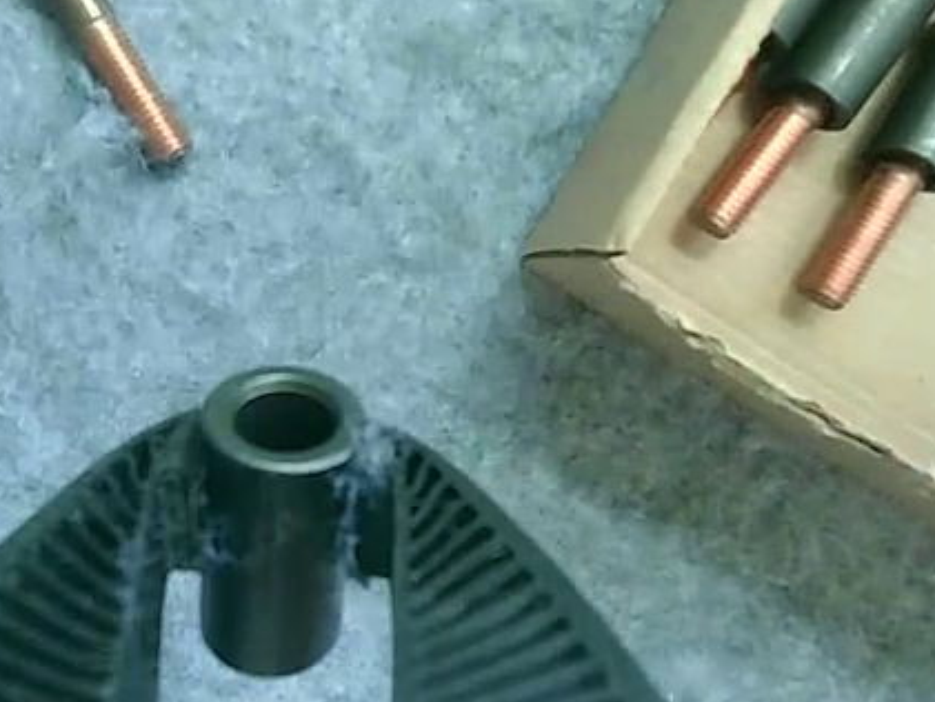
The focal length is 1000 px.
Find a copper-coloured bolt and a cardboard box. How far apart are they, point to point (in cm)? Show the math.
Copper-coloured bolt: pixel (853, 245), depth ≈ 19.9 cm
Cardboard box: pixel (898, 385), depth ≈ 21.0 cm
Offset in the image plane ≈ 3.3 cm
Depth offset = 21.0 - 19.9 = 1.1 cm
Straight-line distance = √(offset in the image plane² + depth offset²) = √(3.3² + 1.1²) = 3.5 cm
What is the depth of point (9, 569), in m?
0.095
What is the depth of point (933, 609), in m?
0.210
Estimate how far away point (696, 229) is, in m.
0.207
